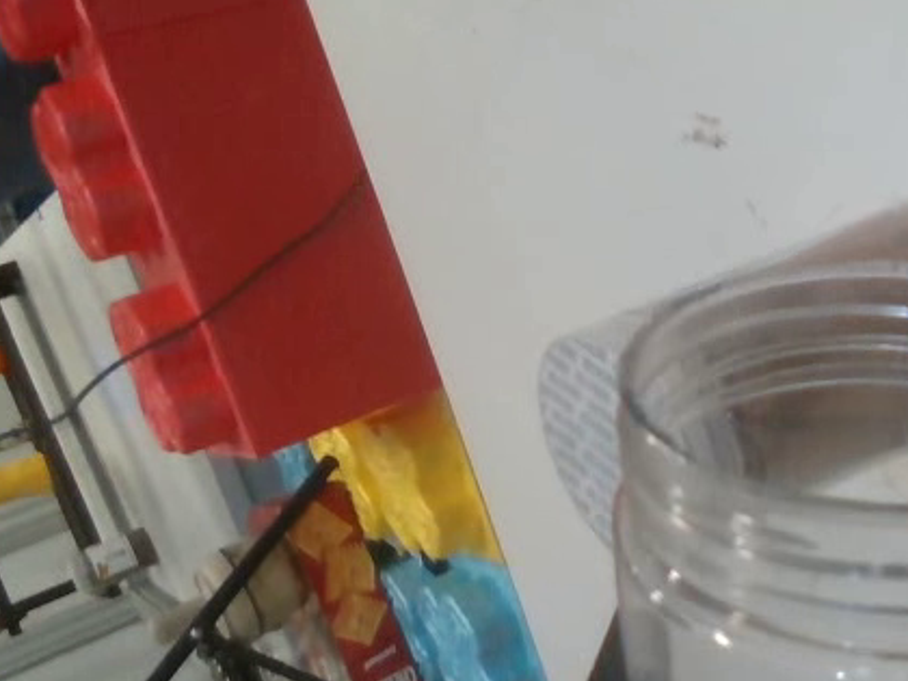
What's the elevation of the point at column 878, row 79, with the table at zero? approximately 0.0 cm
